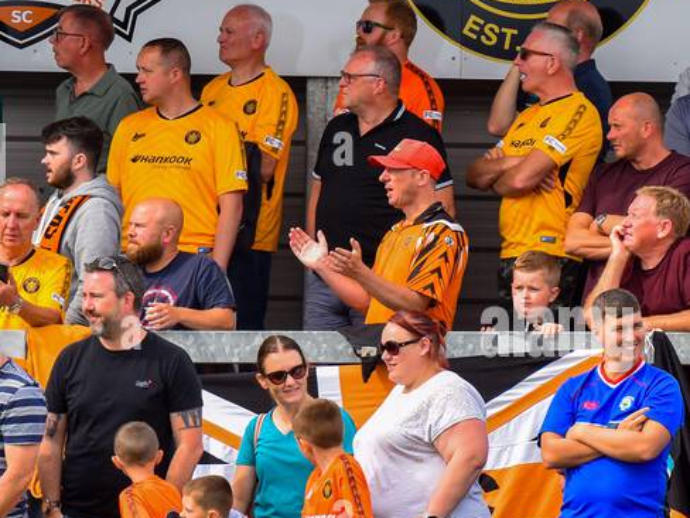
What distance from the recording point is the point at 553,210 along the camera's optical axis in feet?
46.1

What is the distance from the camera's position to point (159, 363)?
1220cm

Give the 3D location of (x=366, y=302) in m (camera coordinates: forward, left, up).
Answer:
(13.28, -0.11, -0.21)

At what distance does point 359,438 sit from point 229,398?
1509 millimetres

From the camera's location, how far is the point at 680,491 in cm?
1262

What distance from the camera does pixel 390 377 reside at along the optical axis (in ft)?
41.0

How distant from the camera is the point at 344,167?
14160 millimetres

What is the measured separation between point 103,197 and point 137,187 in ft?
1.92

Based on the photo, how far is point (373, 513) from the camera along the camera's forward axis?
1166 cm

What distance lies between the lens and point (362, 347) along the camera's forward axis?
13163 mm

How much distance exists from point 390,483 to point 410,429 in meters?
0.25

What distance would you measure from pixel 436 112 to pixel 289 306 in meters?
1.70

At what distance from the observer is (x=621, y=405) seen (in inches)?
444

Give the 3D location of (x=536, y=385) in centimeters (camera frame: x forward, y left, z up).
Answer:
(1302, -93, -62)

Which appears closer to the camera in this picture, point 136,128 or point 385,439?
point 385,439

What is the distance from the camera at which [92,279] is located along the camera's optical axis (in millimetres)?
12187

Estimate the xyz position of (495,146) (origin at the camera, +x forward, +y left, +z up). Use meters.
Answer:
(14.57, -0.82, 0.61)

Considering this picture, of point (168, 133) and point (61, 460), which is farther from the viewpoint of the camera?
point (168, 133)

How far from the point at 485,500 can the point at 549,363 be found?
772 millimetres

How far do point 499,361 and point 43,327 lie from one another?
90.4 inches
